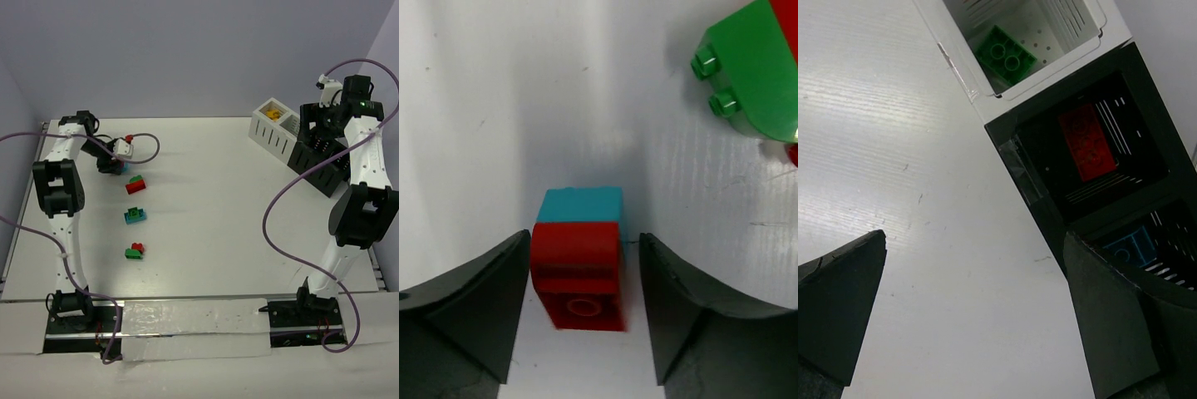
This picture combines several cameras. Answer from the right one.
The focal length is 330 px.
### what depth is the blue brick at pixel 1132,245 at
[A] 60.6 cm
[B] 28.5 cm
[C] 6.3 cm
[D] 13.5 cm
B

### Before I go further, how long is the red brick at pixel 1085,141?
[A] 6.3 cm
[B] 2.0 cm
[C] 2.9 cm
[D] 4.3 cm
A

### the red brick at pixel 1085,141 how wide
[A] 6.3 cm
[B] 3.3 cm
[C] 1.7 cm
B

